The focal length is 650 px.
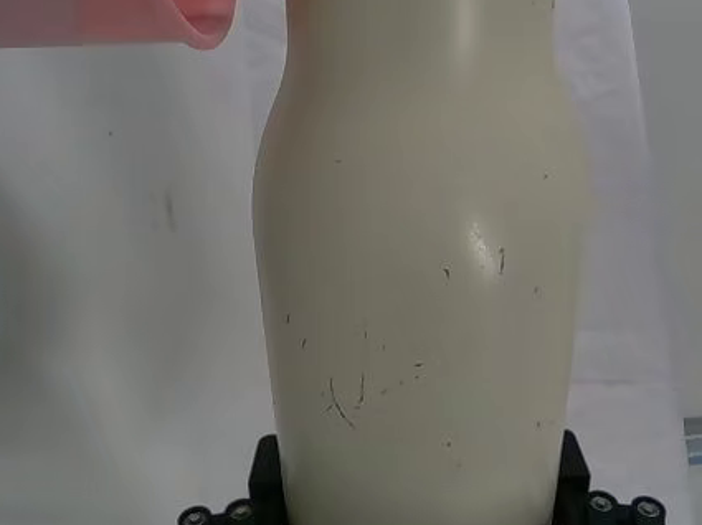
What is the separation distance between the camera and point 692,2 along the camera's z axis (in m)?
0.71

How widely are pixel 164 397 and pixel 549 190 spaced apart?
8.72 inches

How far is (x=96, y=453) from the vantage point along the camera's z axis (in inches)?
9.02

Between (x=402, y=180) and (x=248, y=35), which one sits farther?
(x=248, y=35)

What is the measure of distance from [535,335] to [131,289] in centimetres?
19.0

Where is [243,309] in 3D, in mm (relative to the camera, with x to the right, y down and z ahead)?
(-67, 30, 418)

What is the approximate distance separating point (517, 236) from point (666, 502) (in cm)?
47.8

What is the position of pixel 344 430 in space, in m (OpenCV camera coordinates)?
(-0.001, 0.034, 0.132)

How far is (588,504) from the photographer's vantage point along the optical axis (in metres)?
0.15

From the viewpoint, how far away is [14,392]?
190 mm

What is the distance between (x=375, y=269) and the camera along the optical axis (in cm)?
11.2

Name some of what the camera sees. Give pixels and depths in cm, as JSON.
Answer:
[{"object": "thermos", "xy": [422, 266], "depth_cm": 11.1}]

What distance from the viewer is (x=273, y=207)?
120mm

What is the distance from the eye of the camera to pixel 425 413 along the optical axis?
12.5 centimetres

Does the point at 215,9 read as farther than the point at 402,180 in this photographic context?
Yes

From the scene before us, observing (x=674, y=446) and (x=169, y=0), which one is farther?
(x=674, y=446)

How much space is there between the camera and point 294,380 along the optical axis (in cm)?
13.4

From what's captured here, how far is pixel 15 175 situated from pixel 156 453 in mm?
130
